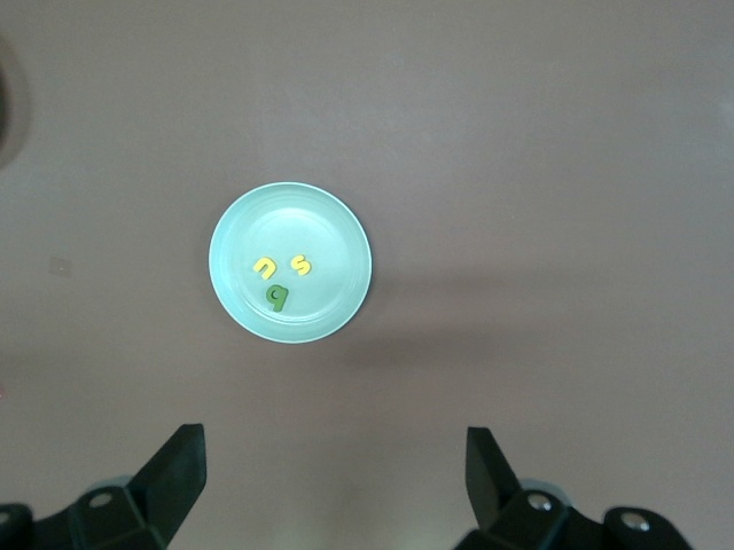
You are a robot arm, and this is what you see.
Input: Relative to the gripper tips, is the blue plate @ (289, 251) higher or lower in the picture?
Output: higher
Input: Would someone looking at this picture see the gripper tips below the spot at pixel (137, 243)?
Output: yes
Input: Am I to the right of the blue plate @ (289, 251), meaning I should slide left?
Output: yes
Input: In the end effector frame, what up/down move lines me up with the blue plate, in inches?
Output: up: 1.8 inches
